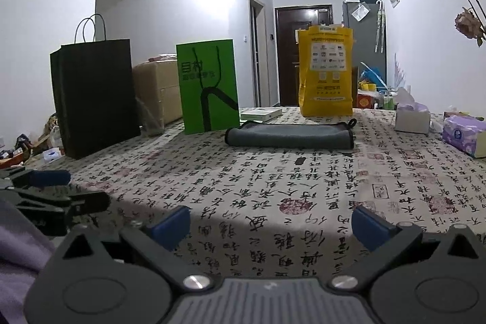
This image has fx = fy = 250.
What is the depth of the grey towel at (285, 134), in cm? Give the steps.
Physical size ≈ 29.4 cm
Endpoints: (225, 134), (352, 134)
Apparent size = 352 − 225 = 127 px
Depth = focal length × physical size / apparent size = 250 × 29.4 / 127 = 57.9 cm
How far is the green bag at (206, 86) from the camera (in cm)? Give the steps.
Physical size ≈ 16.9 cm
Endpoints: (180, 89), (236, 84)
Apparent size = √((236 − 180)² + (89 − 84)²) = 56 px
Depth = focal length × physical size / apparent size = 250 × 16.9 / 56 = 75.4 cm
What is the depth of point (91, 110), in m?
0.59
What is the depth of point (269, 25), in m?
4.64
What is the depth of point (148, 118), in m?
0.75
